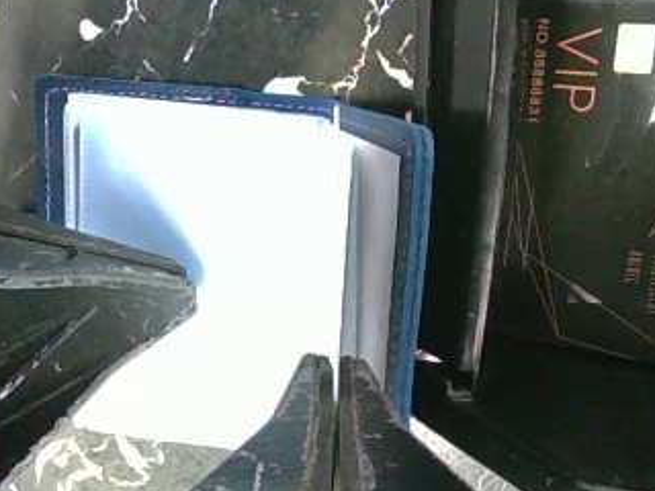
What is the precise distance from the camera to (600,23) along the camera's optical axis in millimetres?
187

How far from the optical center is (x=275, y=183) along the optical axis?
0.22 metres

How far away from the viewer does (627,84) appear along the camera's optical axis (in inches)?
7.33

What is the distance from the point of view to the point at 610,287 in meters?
0.20

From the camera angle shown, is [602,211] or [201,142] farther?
[201,142]

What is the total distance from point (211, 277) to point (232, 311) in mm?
12

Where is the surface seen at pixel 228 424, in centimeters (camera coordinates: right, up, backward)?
(-2.9, -5.4, -23.8)

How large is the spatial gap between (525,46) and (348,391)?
0.11 metres

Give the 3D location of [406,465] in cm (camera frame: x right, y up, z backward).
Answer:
(0.9, -2.6, -9.3)

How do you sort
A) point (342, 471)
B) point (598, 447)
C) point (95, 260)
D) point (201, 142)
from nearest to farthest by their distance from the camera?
point (342, 471) → point (598, 447) → point (95, 260) → point (201, 142)

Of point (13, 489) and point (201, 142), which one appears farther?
point (13, 489)

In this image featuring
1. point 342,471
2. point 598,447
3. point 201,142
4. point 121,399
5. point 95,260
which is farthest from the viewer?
point 121,399

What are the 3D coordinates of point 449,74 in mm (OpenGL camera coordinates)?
(26, 36, -170)

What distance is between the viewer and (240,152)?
0.22 meters

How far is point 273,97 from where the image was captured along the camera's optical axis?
0.695ft

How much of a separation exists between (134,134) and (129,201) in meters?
0.02

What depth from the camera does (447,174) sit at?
0.17 meters

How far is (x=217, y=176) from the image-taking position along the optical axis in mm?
218

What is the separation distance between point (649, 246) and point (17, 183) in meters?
0.17

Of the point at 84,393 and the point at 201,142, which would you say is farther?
the point at 201,142

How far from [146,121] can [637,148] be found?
12.5 centimetres

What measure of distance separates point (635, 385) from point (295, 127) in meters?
0.11

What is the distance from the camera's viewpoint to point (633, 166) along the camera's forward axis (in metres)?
0.19
